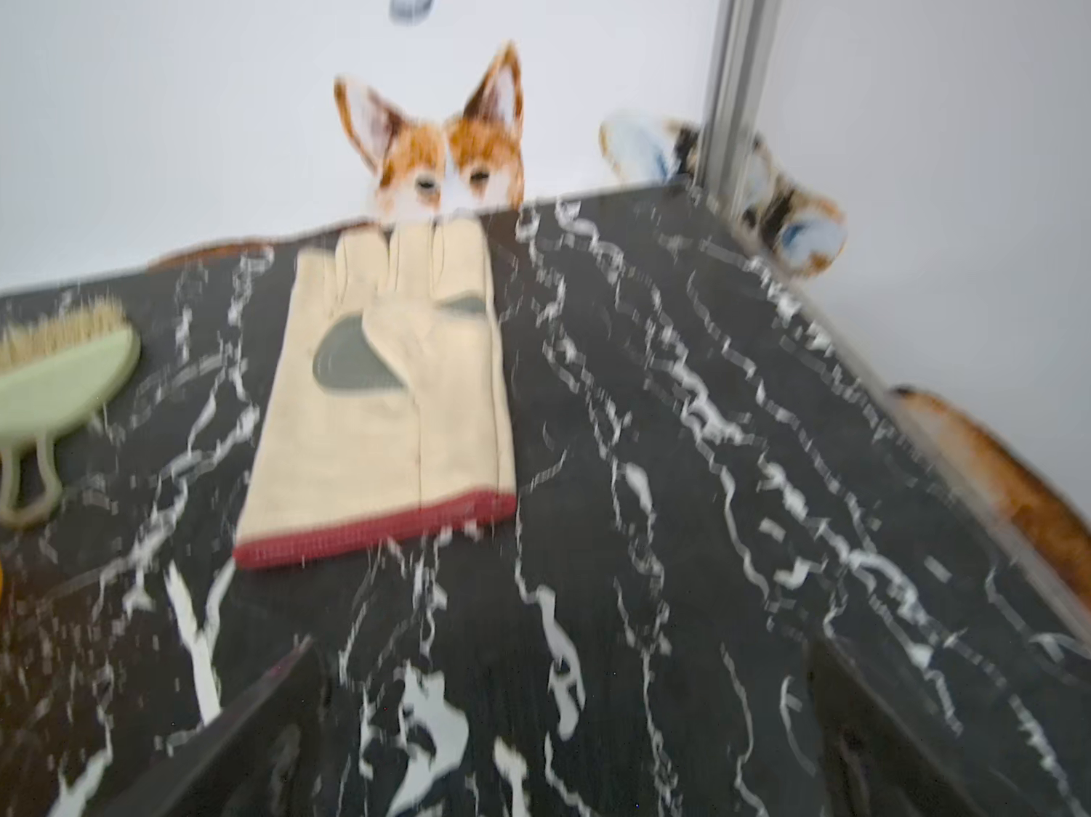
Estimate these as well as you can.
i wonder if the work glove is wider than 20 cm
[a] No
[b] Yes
a
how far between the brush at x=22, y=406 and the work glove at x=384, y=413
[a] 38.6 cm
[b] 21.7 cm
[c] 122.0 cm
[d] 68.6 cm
b
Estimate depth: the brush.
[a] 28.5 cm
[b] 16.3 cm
a
